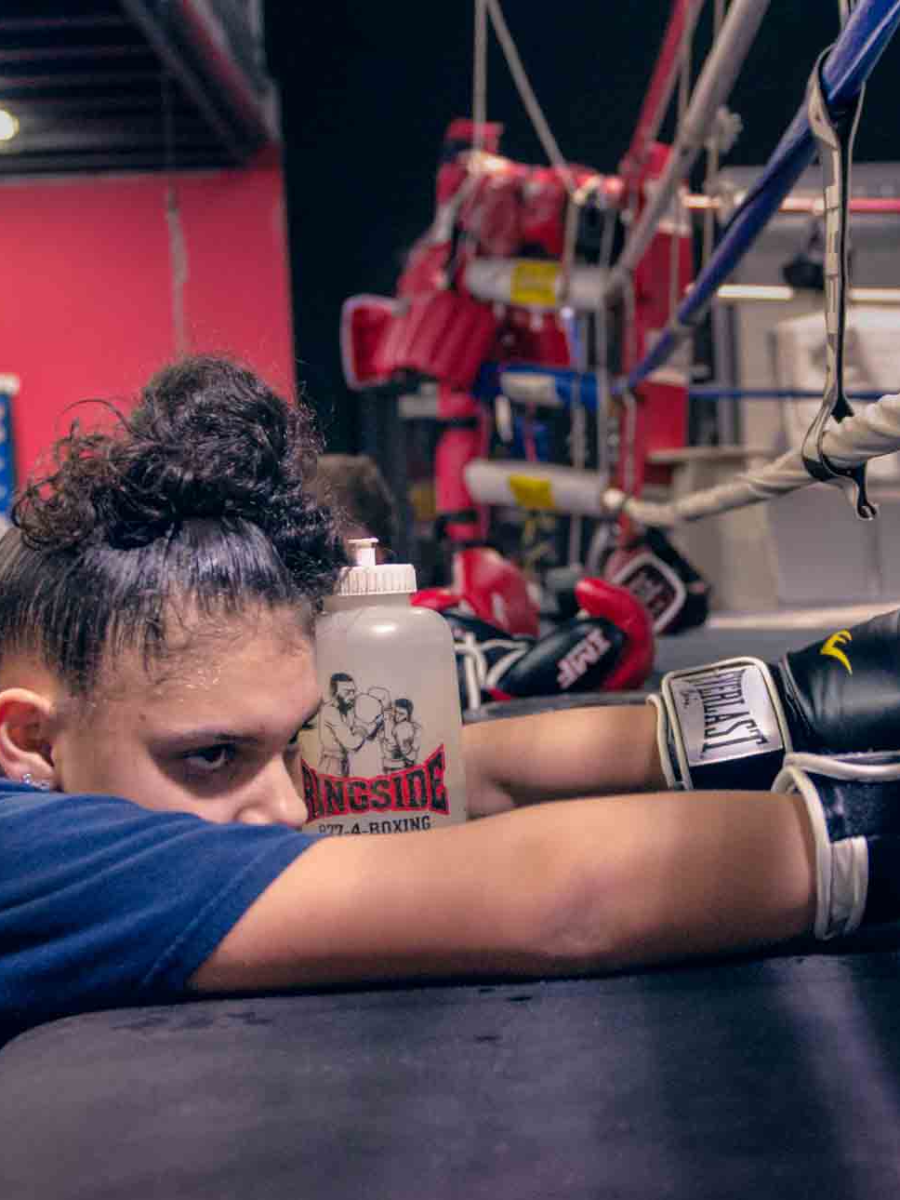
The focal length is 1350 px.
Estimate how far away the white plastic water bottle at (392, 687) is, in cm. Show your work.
Edge pixels: (370, 539), (385, 834)
True size ≈ 17.3 cm
Size in pixels = √((385 − 370)² + (834 − 539)²) = 295 px
Distance = focal length × true size / size in pixels = 1350 × 17.3 / 295 = 79.2 cm
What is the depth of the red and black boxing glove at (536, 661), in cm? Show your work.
Edge pixels: (415, 599), (652, 672)
True size ≈ 32.0 cm
Size in pixels = √((652 − 415)² + (672 − 599)²) = 248 px
Distance = focal length × true size / size in pixels = 1350 × 32.0 / 248 = 174.2 cm
